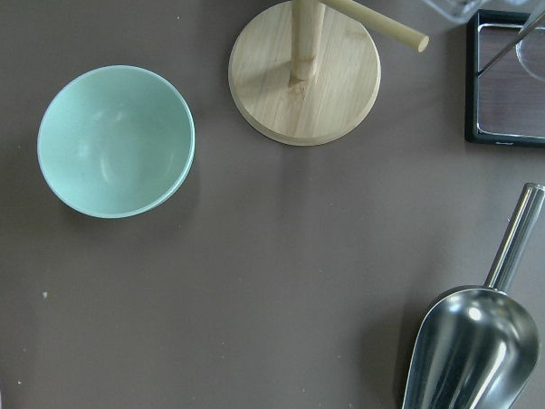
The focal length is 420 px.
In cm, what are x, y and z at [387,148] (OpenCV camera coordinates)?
(11.1, -5.4, 40.5)

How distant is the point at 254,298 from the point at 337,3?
25.4cm

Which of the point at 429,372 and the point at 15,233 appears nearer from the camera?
the point at 429,372

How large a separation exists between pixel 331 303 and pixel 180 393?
0.158m

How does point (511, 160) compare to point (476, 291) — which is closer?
point (476, 291)

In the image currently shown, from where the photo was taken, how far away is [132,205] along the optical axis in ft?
1.190

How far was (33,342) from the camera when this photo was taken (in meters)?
0.388

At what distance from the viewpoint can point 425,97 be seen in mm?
411

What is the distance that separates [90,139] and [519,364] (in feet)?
1.386

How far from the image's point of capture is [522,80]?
40.6cm

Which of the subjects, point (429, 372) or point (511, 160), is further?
point (511, 160)

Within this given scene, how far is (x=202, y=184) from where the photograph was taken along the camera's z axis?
1.328 feet

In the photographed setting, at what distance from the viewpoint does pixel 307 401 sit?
37.4 centimetres

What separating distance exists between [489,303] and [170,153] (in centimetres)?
30.9

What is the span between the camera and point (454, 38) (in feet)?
1.377

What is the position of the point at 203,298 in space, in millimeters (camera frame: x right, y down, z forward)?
(-64, 87, 390)

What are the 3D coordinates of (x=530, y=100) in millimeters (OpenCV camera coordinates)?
(250, -101, 402)

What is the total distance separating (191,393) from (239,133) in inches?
9.64

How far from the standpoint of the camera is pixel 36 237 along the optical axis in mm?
402

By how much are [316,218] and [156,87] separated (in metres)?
0.187

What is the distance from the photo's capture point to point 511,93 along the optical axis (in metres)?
0.403
